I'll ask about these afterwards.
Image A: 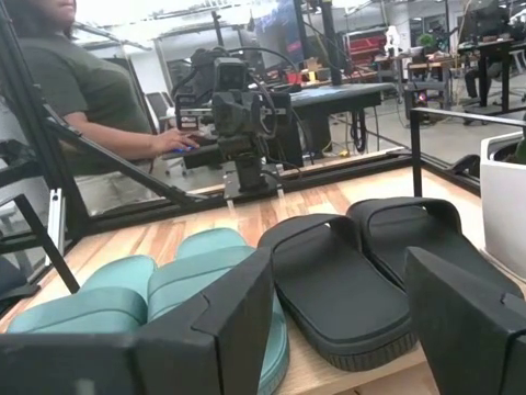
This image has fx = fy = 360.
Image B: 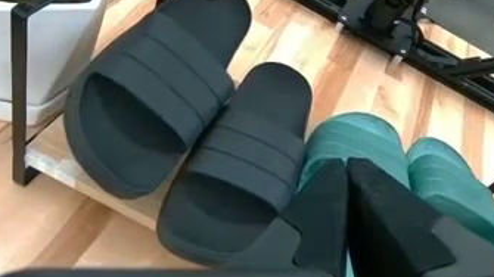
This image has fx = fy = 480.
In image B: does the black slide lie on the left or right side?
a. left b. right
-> a
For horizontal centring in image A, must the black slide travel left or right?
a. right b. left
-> b
